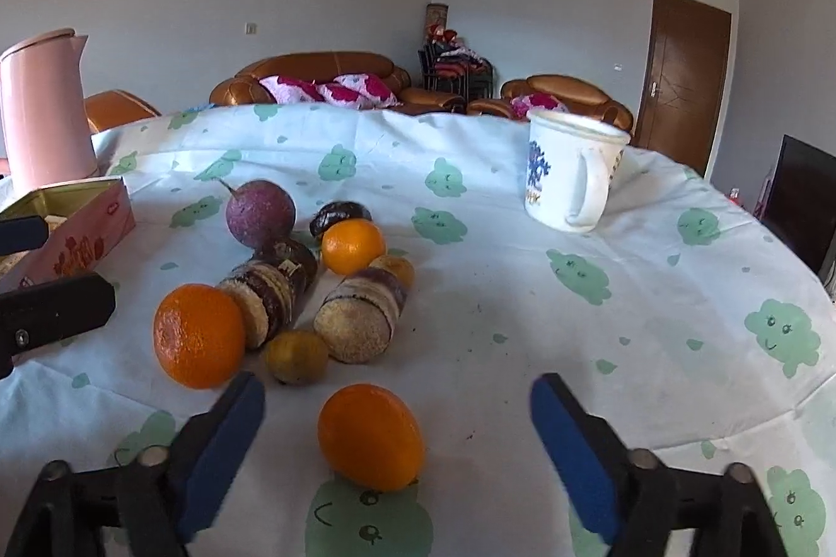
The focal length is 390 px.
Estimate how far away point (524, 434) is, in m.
0.150
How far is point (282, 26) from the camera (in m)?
2.623
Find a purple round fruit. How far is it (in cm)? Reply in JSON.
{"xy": [259, 208], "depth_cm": 24.5}
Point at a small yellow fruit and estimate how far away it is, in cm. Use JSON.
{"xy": [297, 353], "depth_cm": 16.0}
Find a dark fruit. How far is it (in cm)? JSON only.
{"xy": [336, 211], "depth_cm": 25.5}
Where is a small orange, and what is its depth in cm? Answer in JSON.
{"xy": [196, 325], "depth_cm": 14.7}
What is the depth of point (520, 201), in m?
0.381
